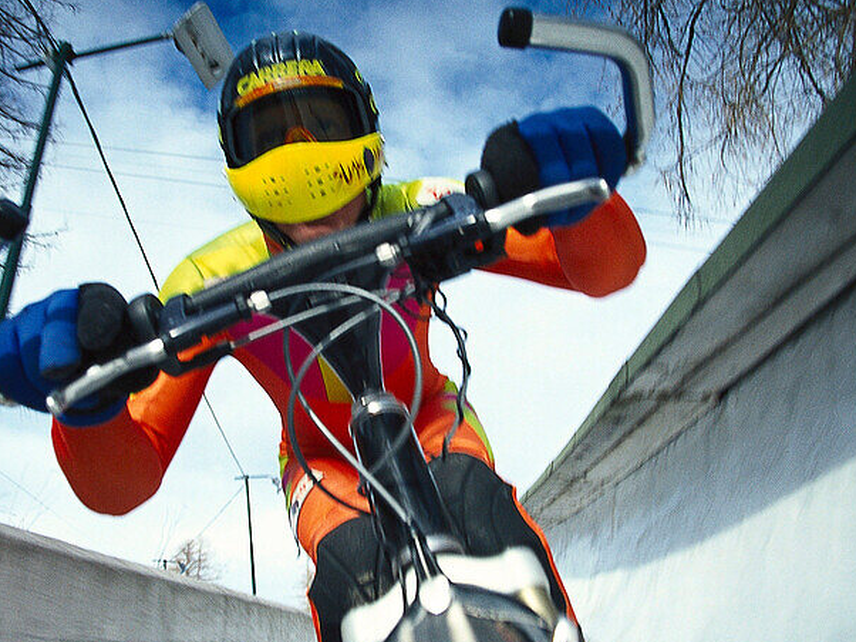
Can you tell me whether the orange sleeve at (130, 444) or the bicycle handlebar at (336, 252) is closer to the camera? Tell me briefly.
Pretty sure it's the bicycle handlebar.
